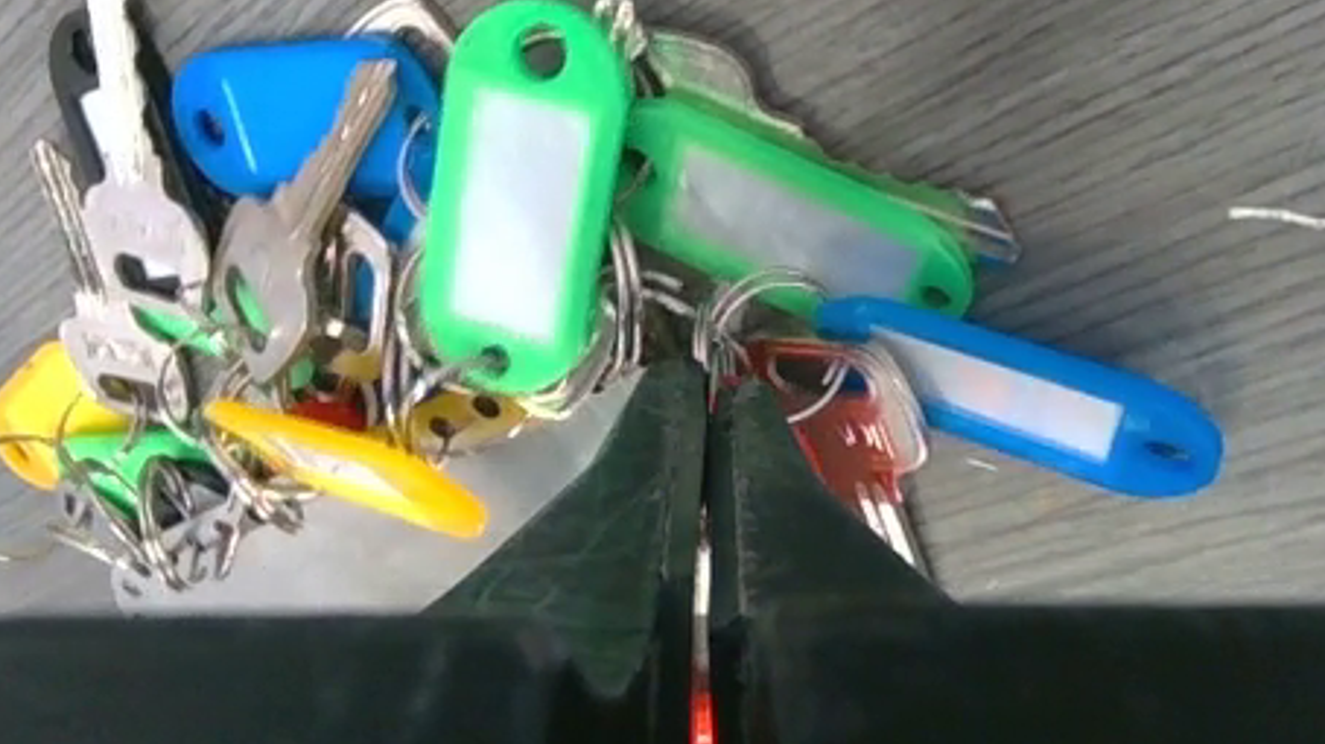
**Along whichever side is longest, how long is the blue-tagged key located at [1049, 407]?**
0.046 m.

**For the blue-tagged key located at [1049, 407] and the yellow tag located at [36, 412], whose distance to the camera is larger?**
The yellow tag.

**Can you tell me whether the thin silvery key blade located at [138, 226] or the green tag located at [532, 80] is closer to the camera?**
The green tag.

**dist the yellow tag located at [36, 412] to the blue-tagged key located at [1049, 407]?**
0.190 m.

